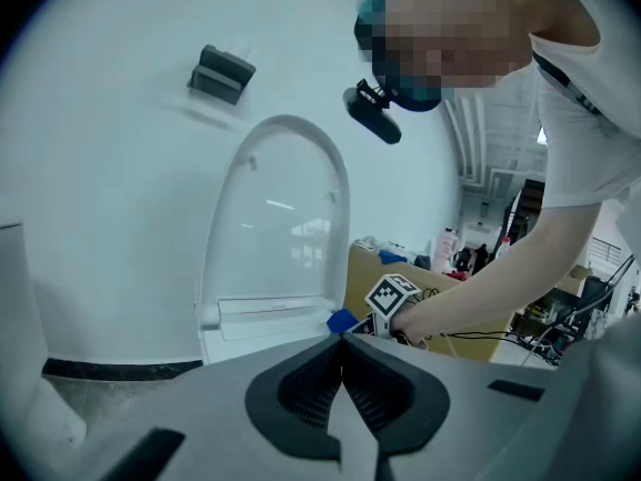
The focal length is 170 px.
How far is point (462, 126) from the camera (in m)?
1.591
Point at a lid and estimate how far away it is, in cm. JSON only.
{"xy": [279, 222], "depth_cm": 40.3}
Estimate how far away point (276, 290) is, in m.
0.413
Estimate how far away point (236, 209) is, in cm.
32.6
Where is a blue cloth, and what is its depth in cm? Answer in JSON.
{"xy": [343, 321], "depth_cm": 39.1}
